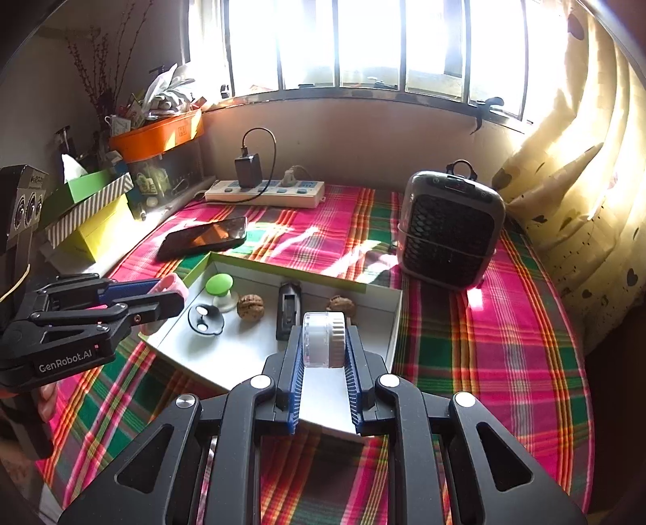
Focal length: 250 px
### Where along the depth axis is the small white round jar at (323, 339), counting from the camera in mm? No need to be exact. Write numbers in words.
One hundred five millimetres.

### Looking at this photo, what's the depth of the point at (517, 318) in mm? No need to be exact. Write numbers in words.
Two hundred forty-two millimetres.

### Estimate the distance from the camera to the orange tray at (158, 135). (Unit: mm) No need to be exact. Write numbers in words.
Four hundred eleven millimetres.

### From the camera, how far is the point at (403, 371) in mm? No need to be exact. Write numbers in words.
Two hundred thirteen millimetres.

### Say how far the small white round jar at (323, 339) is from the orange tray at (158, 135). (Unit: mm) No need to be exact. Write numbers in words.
Five hundred eighty-five millimetres.

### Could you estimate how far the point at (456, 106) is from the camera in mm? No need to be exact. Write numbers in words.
Three hundred seventy millimetres.

